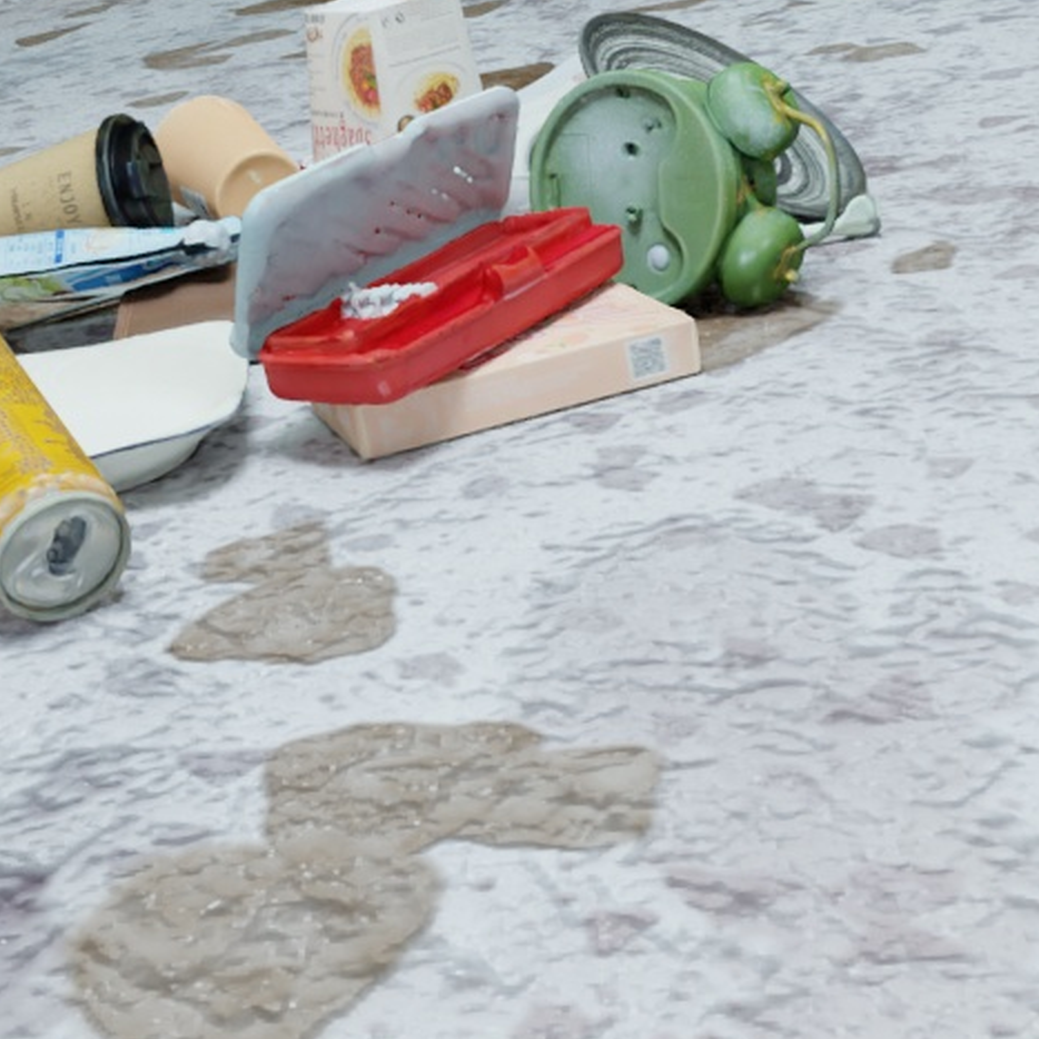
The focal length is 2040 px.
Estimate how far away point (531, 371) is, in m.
0.89
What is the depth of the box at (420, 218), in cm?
90.1
